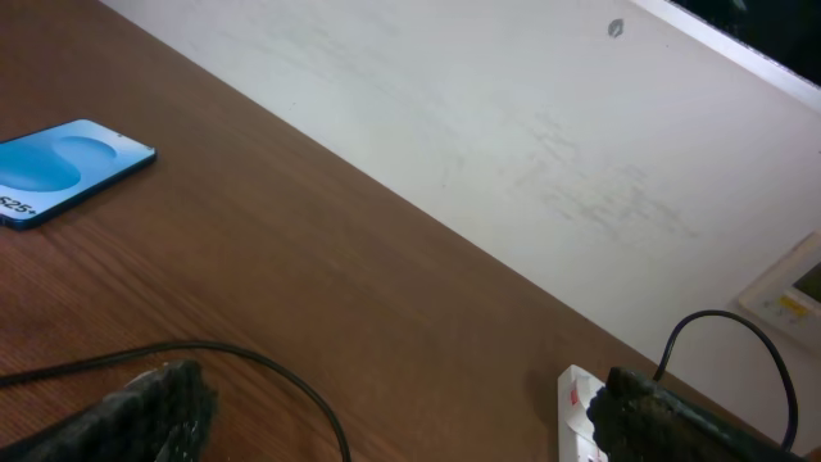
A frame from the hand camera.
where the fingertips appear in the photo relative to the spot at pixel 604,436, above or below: Above
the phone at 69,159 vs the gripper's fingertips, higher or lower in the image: Higher
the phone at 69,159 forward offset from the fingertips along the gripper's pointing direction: 26.2 centimeters
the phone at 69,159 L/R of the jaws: Left
